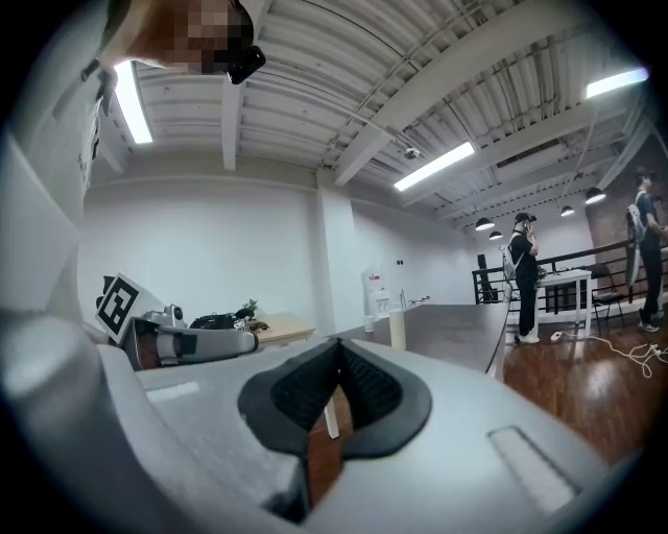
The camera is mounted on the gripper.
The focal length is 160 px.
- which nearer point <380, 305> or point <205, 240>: point <205, 240>
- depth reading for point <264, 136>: 1.6 m
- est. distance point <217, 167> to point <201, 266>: 1.3 m
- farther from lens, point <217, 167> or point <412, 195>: point <412, 195>
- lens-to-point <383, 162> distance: 2.3 m
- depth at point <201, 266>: 1.5 m
